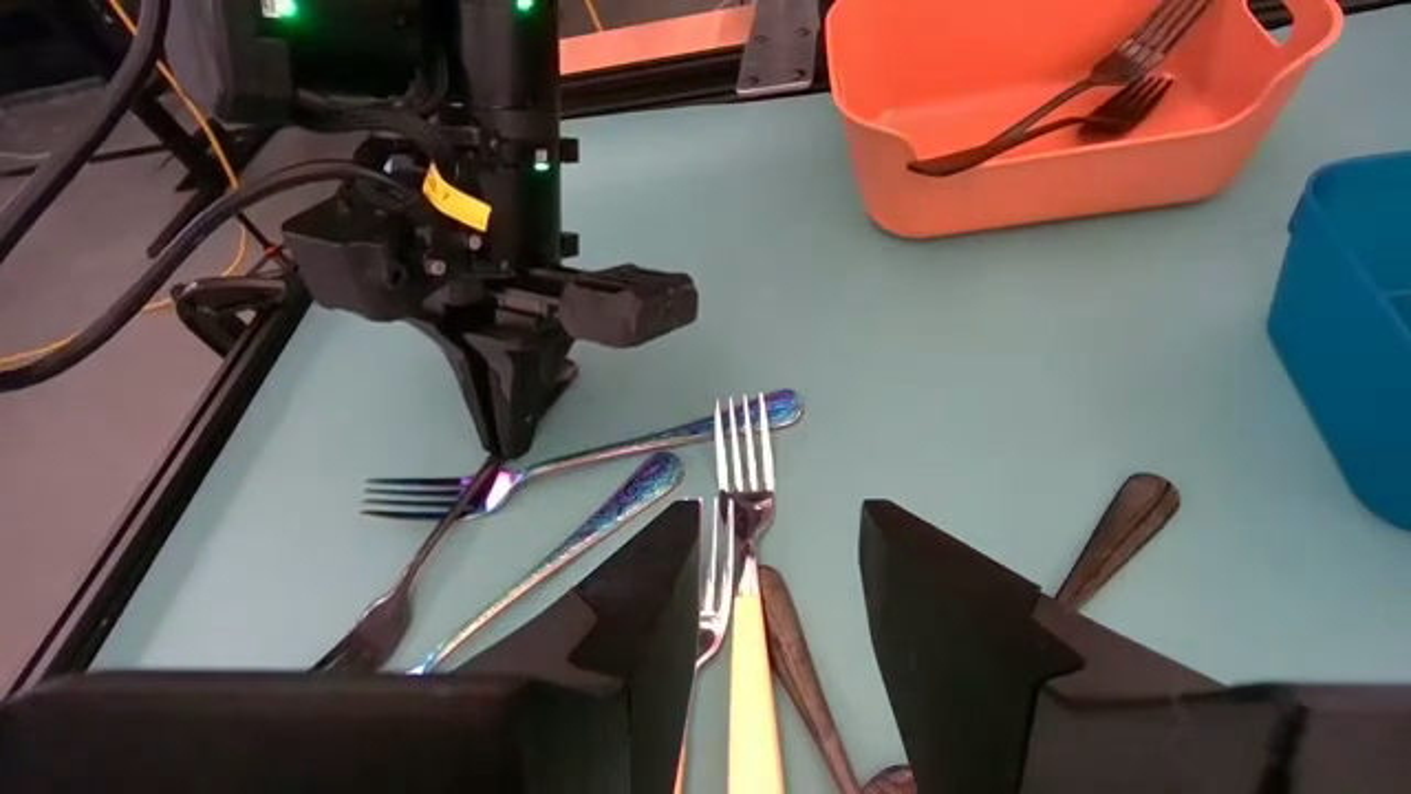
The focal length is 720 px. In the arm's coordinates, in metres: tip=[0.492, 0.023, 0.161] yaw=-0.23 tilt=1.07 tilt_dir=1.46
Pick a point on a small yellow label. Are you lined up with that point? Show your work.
Small yellow label: at (457, 206)
Going straight down, the gripper lands at: (854, 785)
Gap right in the image ≈ -0.108 m
Gap up in the image ≈ 0.161 m
Image right, in the arm's axes = (cos(yaw), sin(yaw)) = (cos(-0.23), sin(-0.23)) = (0.974, -0.228)
Image up, in the arm's axes = (-sin(yaw), cos(yaw)) = (0.228, 0.974)
Move = gap right · image right + gap up · image up = -0.108 · (0.974, -0.228) + 0.161 · (0.228, 0.974) = (-0.068, 0.181) m
Goal = tip + move = (0.492, 0.023) + (-0.068, 0.181) = (0.424, 0.204) m
Distance to move = √((-0.068)² + 0.181²) = 0.193 m
Lined up (within 0.02 m)? 0.193 ≥ 0.02, so no
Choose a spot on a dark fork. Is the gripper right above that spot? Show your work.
Dark fork: at (1143, 47)
Going straight down, the gripper lands at: (854, 785)
Gap right in the image ≈ 0.202 m
Gap up in the image ≈ 0.335 m
Image right, in the arm's axes = (cos(yaw), sin(yaw)) = (cos(-0.23), sin(-0.23)) = (0.974, -0.228)
Image up, in the arm's axes = (-sin(yaw), cos(yaw)) = (0.228, 0.974)
Move = gap right · image right + gap up · image up = 0.202 · (0.974, -0.228) + 0.335 · (0.228, 0.974) = (0.273, 0.280) m
Goal = tip + move = (0.492, 0.023) + (0.273, 0.280) = (0.765, 0.303) m
Distance to move = √(0.273² + 0.280²) = 0.391 m
Lined up (within 0.02 m)? 0.391 ≥ 0.02, so no
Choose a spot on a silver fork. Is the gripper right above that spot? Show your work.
Silver fork: at (400, 497)
Going straight down, the gripper lands at: (854, 785)
Gap right in the image ≈ -0.202 m
Gap up in the image ≈ 0.136 m
Image right, in the arm's axes = (cos(yaw), sin(yaw)) = (cos(-0.23), sin(-0.23)) = (0.974, -0.228)
Image up, in the arm's axes = (-sin(yaw), cos(yaw)) = (0.228, 0.974)
Move = gap right · image right + gap up · image up = -0.202 · (0.974, -0.228) + 0.136 · (0.228, 0.974) = (-0.166, 0.179) m
Goal = tip + move = (0.492, 0.023) + (-0.166, 0.179) = (0.326, 0.202) m
Distance to move = √((-0.166)² + 0.179²) = 0.244 m
Lined up (within 0.02 m)? 0.244 ≥ 0.02, so no
